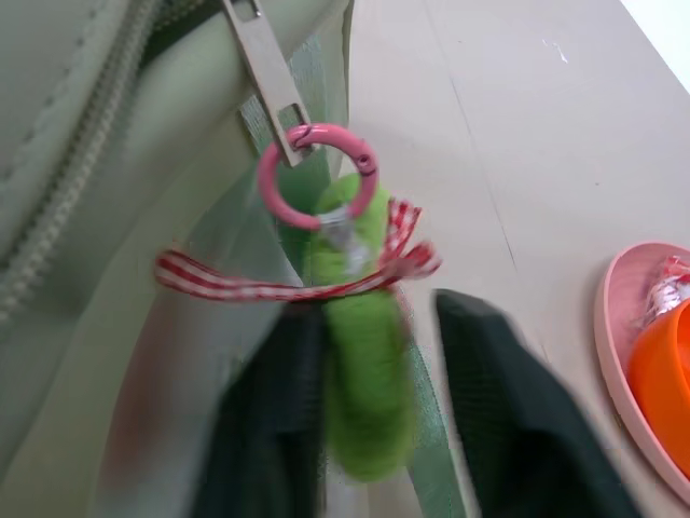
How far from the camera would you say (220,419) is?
0.064 metres

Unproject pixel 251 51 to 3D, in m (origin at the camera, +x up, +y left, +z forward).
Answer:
(0.035, 0.015, 0.070)

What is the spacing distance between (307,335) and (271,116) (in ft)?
0.127

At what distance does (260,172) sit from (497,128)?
0.947 ft

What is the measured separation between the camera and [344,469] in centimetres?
9.0

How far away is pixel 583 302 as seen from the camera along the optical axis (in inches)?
10.28

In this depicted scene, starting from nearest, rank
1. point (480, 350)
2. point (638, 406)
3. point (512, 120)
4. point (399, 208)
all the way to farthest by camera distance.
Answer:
1. point (480, 350)
2. point (399, 208)
3. point (638, 406)
4. point (512, 120)

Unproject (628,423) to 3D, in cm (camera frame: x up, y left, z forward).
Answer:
(-8.3, -14.7, 21.6)

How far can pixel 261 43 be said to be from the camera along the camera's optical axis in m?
0.071

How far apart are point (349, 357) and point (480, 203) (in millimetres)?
223

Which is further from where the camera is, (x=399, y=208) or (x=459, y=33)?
(x=459, y=33)

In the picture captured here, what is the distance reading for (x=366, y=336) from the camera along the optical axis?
0.283ft

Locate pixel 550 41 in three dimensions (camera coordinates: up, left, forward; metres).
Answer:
(0.230, -0.220, 0.442)

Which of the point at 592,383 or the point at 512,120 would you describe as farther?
the point at 512,120

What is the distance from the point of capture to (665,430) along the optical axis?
0.662 feet

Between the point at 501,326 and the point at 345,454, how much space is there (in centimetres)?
4.2

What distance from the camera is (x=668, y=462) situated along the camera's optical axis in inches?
7.92

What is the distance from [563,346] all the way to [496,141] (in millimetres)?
162

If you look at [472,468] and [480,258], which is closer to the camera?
[472,468]

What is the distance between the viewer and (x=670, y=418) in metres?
0.199

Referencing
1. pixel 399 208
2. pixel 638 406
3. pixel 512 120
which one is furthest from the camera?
pixel 512 120

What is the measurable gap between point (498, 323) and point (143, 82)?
0.073m

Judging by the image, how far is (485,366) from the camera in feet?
0.230
